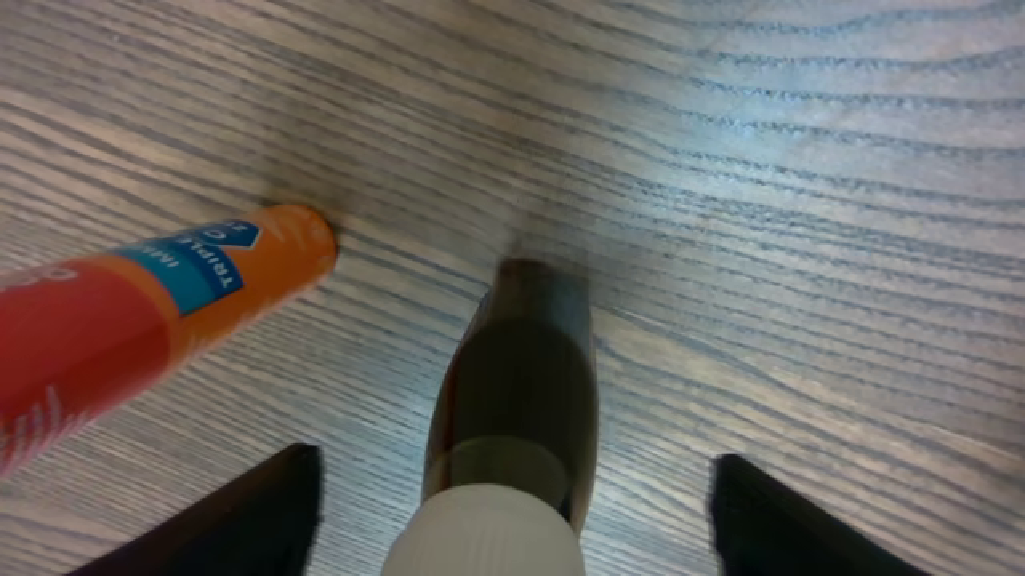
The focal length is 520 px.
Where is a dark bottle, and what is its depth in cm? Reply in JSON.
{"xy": [514, 424], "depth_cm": 8.8}
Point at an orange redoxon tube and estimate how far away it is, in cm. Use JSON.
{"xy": [116, 312], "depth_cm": 8.9}
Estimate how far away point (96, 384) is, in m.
0.08
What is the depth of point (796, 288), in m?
0.15
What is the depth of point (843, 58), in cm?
13.5
